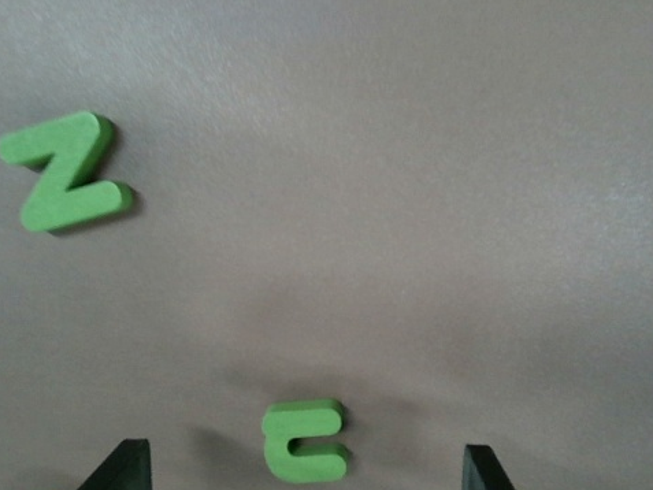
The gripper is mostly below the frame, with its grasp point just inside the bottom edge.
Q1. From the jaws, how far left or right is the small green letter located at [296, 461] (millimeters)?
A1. Left: 3 mm.

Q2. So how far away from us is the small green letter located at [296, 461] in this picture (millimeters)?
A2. 161 mm.

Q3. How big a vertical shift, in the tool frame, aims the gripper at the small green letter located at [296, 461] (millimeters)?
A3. Up: 4 mm.

